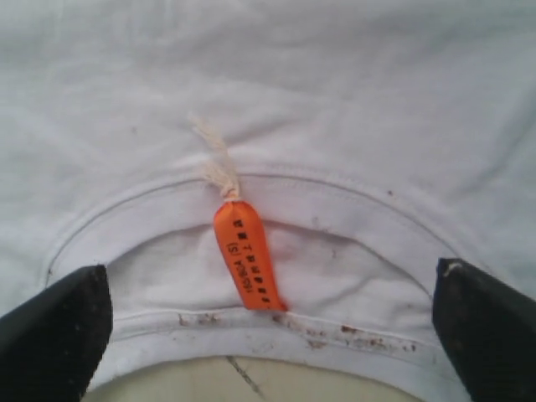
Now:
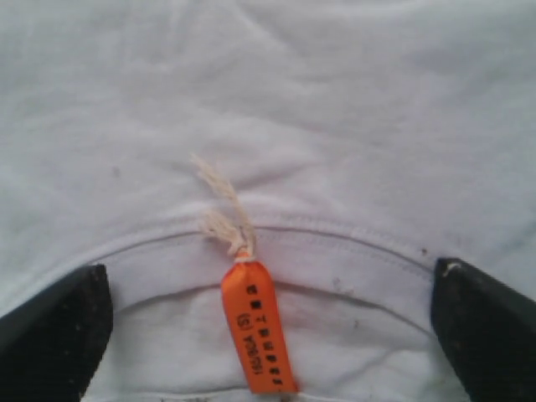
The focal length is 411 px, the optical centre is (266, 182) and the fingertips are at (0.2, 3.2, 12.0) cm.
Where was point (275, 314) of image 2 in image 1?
[262, 245]
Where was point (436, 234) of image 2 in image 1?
[402, 179]
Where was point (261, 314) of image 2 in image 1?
[247, 243]
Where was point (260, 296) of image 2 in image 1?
[246, 229]
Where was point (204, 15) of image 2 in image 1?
out of view
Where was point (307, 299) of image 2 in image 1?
[292, 235]
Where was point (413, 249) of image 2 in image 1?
[380, 192]
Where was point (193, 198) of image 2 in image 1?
[196, 151]
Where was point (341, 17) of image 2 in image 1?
out of view
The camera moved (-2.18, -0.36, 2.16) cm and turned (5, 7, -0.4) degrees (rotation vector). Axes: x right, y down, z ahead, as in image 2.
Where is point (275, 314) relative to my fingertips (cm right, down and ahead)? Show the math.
Match in image 1: (262, 245)
Lens distortion: small
Without the rotation = (262, 245) rotated by (-5, -7, 0.4) degrees = (210, 283)
Parallax in x = 210 - 275 = -65 px
Pixels from centre = 210 - 266 = -56 px
Depth = (focal length × move right - pixels from centre × move ahead) / parallax = (411 × (-2.18) - (-56) × 2.16) / (-65) = (-895.98 - (-120.96)) / (-65) = -775.02 / (-65) = 11.9 cm
Right of the camera = (x - centre x) × depth / focal length = (275 - 266) × 11.9 / 411 = 0.3 cm
Down from the camera = (y - centre y) × depth / focal length = (314 - 182) × 11.9 / 411 = 3.8 cm
Offset = (right, down, depth) - fingertips = (0.3, 3.8, 11.9) - (0.2, 3.2, 12.0) = (0.1, 0.6, -0.1) cm
Between the fingers? yes
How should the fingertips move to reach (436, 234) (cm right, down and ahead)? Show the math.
Match in image 1: (402, 179)
Lens distortion: small
Without the rotation = (402, 179) rotated by (-5, -7, 0.4) degrees = (348, 215)
Parallax in x = 348 - 436 = -88 px
Pixels from centre = 348 - 266 = 82 px
Depth = (focal length × move right - pixels from centre × move ahead) / parallax = (411 × (-2.18) - 82 × 2.16) / (-88) = (-895.98 - 177.12) / (-88) = -1073.1 / (-88) = 12.2 cm
Right of the camera = (x - centre x) × depth / focal length = (436 - 266) × 12.2 / 411 = 5.0 cm
Down from the camera = (y - centre y) × depth / focal length = (234 - 182) × 12.2 / 411 = 1.5 cm
Offset = (right, down, depth) - fingertips = (5.0, 1.5, 12.2) - (0.2, 3.2, 12.0) = (4.8, -1.7, 0.2) cm
Between the fingers? maybe
